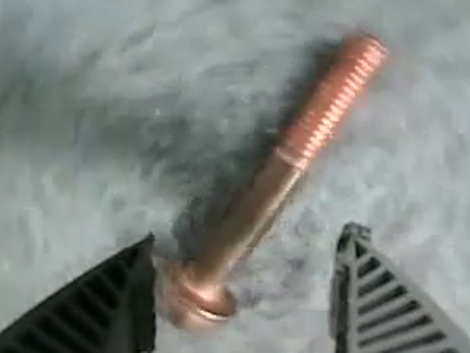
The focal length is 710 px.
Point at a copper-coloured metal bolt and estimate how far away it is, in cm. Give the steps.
Location: (201, 301)
Opposite edges: (177, 323), (344, 41)
Size in pixels = √((344 − 177)² + (323 − 41)²) = 328 px
Actual size ≈ 7.9 cm
Depth = focal length × actual size / size in pixels = 710 × 7.9 / 328 = 17.1 cm
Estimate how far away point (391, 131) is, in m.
0.16
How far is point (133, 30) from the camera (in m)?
0.16
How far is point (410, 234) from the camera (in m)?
0.16
